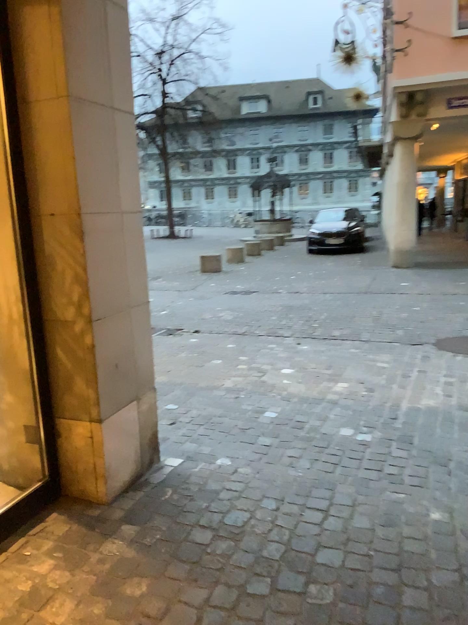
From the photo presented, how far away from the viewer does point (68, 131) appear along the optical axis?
6.68ft

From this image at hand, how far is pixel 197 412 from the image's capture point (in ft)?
11.5

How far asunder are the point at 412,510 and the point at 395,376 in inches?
79.0

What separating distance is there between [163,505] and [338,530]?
77cm

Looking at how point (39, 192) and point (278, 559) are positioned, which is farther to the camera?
point (39, 192)

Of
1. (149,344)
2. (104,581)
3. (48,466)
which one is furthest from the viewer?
(149,344)

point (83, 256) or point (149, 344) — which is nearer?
point (83, 256)

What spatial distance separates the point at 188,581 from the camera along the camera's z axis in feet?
5.94

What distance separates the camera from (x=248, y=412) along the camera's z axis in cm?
346

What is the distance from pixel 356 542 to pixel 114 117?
2012mm

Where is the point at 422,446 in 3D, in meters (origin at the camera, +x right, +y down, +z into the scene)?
(1.05, 0.79, 2.88)

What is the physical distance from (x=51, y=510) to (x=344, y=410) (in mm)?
1943

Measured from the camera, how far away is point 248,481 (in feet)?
8.26

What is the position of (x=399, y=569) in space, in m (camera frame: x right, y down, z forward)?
(0.60, 0.94, 1.85)

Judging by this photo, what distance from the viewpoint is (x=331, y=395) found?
373cm

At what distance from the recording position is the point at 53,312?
7.31 ft

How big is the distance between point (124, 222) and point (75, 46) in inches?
28.6

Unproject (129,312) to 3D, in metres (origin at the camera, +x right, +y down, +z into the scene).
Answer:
(-0.49, 0.03, 2.45)

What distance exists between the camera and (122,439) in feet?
7.96

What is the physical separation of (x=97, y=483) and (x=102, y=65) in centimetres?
180

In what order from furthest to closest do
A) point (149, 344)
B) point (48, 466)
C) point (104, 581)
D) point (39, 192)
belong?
point (149, 344), point (48, 466), point (39, 192), point (104, 581)

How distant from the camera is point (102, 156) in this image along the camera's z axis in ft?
7.29

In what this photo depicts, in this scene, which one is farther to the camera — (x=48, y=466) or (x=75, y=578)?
(x=48, y=466)
